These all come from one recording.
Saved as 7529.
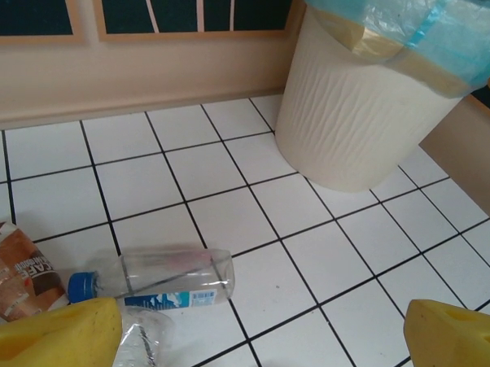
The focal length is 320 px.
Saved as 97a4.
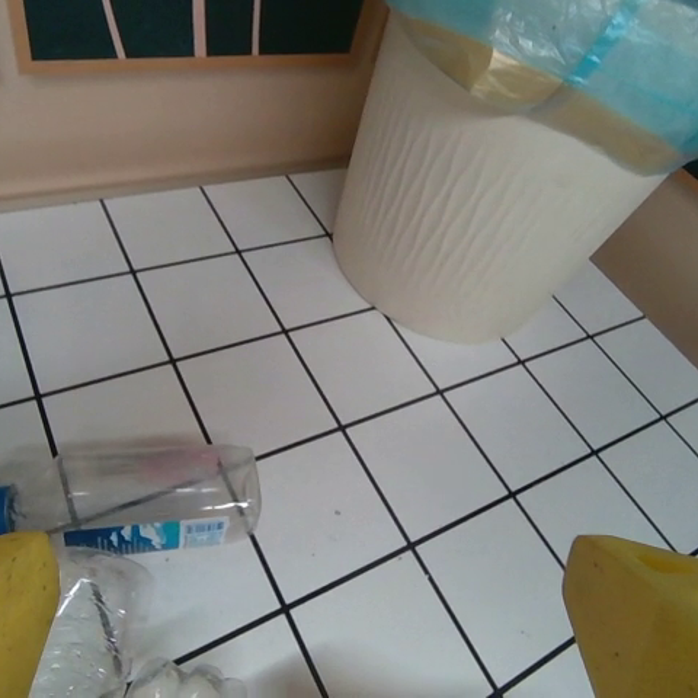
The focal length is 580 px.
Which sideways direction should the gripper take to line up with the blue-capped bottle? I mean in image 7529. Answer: Left.
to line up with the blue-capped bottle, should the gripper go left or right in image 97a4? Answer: Left.
